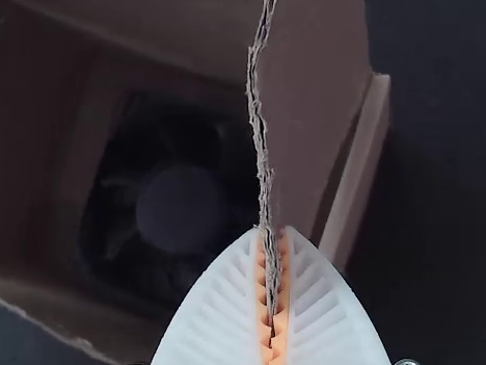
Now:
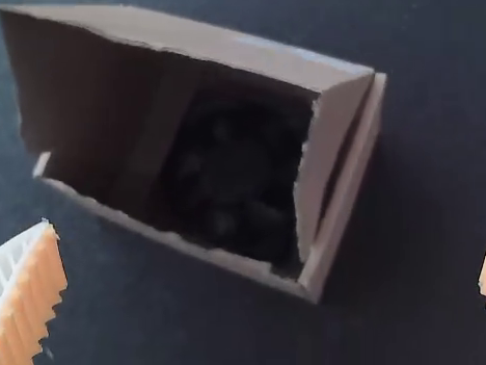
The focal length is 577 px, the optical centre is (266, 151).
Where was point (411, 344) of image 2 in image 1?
out of view
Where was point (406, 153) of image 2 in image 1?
[428, 152]
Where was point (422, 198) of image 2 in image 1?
[454, 216]
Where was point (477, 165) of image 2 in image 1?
out of view
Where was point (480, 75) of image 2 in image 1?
out of view
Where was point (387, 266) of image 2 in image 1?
[411, 317]
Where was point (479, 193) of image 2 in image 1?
out of view
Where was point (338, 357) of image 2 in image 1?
out of view
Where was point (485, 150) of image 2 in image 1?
out of view
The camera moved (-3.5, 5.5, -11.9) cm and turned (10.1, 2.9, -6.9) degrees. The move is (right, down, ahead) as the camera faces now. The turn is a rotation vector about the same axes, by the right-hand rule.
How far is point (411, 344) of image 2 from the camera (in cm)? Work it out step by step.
Same point in image 1: out of view, so can't triangulate
Depth by eye ≈ 33.7 cm
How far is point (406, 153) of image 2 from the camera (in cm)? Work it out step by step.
Same point in image 1: (428, 152)
Lens distortion: too large to triangulate
Depth by eye ≈ 38.4 cm
